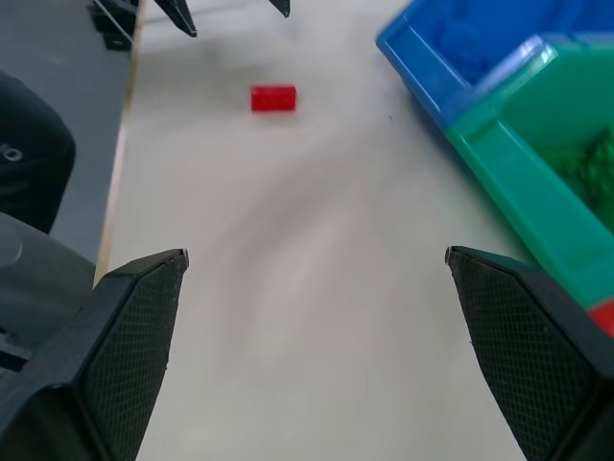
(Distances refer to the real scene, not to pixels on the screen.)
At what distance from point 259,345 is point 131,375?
0.10m

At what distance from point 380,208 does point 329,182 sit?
35 mm

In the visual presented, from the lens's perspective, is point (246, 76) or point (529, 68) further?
point (246, 76)

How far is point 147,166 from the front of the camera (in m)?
0.23

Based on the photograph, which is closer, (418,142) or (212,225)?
(212,225)

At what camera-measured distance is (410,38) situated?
0.26 m

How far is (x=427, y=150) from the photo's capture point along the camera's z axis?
0.26 m

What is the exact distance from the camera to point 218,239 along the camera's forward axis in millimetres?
199

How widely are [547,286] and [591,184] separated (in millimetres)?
208

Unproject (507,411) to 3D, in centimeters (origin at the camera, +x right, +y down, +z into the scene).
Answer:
(4.1, 3.6, 7.5)

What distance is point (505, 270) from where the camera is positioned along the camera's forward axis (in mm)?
78

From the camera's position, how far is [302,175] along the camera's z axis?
9.25 inches

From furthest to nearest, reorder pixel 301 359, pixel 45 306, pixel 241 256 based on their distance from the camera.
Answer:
pixel 45 306, pixel 241 256, pixel 301 359

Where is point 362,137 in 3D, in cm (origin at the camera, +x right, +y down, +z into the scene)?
(4.2, -6.3, 26.3)

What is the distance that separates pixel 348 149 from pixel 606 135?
157mm

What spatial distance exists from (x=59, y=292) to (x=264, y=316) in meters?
0.30

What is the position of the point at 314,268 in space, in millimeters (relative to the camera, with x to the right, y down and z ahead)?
(6, 20, 192)

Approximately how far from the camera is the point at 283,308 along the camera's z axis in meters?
0.18

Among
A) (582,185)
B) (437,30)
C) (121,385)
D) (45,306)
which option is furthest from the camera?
(45,306)

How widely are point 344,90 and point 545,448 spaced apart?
27.7cm

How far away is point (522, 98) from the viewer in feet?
0.65

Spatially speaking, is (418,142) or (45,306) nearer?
(418,142)

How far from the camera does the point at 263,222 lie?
0.21 m
